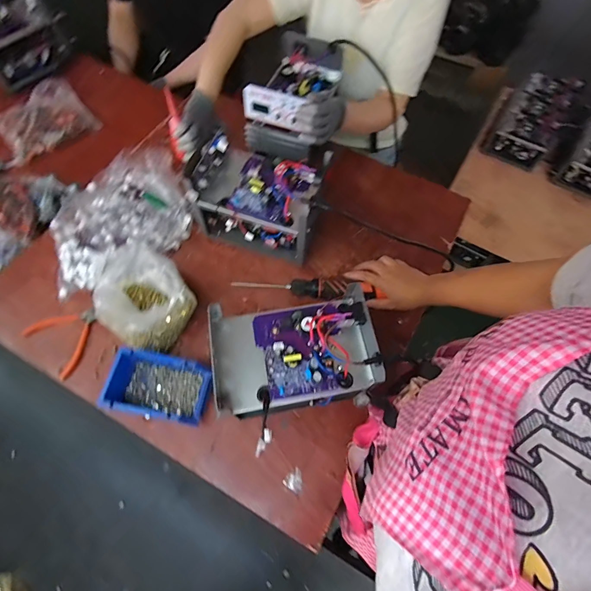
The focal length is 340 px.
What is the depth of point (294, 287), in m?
0.675
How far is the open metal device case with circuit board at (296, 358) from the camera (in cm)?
50.9
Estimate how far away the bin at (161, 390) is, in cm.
59.2
